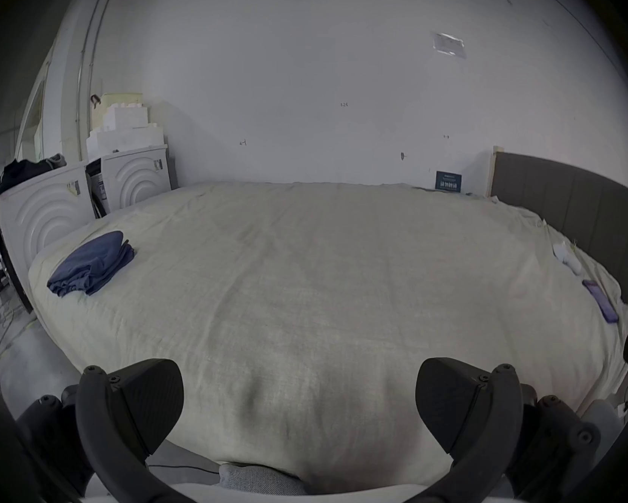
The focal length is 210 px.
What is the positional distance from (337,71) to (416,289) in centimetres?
125.2

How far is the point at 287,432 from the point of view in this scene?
13.0 cm

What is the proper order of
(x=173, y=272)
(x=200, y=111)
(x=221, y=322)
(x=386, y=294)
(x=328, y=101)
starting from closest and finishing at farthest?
(x=221, y=322) → (x=386, y=294) → (x=173, y=272) → (x=328, y=101) → (x=200, y=111)

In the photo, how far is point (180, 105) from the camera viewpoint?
1.122 metres

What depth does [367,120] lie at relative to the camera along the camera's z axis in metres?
1.038

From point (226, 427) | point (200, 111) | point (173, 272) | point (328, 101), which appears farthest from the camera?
point (200, 111)

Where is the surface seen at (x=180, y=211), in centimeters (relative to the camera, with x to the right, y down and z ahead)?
(-47.4, -14.7, 65.8)

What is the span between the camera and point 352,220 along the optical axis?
537mm

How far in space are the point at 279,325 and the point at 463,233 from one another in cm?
50.8

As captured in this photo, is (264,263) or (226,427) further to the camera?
(264,263)

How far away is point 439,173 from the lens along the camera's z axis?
1.084 meters

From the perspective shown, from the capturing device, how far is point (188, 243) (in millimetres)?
422

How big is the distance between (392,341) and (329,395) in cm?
9.3

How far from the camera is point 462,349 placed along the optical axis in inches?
7.56

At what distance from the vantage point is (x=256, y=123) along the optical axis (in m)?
1.144

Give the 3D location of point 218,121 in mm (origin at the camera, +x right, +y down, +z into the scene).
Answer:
(-625, -875, 1159)

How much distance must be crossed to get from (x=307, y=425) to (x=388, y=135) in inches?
50.77

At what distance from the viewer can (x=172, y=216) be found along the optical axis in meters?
0.603

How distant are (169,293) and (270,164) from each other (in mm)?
1149

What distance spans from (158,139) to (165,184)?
35.4cm

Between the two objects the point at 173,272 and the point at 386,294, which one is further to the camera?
the point at 173,272

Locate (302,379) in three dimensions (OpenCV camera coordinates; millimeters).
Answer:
(-9, 119, 176)
